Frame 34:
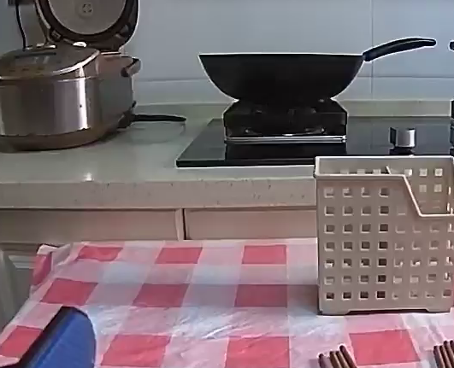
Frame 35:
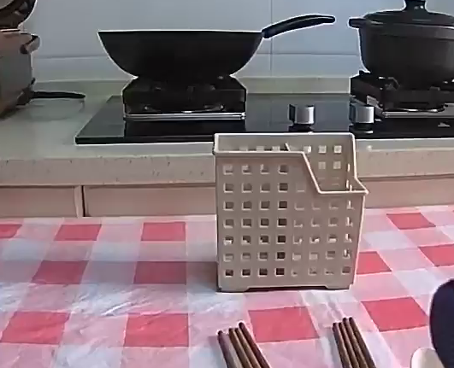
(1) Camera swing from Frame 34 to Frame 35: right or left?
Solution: Right
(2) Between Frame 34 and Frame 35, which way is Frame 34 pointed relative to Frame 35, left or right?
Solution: Left
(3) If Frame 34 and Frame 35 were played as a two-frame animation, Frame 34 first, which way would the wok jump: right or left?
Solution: Left
